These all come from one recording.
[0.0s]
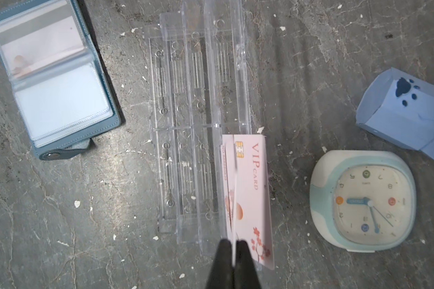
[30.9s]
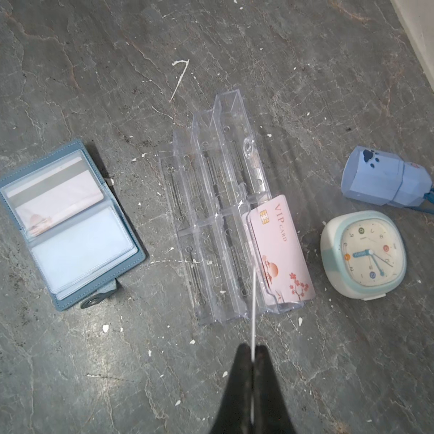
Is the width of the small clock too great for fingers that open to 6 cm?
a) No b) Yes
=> b)
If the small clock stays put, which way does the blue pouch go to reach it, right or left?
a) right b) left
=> a)
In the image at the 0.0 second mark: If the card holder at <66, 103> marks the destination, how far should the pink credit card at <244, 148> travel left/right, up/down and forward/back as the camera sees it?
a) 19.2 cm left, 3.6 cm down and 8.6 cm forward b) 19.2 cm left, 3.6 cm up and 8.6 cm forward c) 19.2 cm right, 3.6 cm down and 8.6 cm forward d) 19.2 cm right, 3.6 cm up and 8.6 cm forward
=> b)
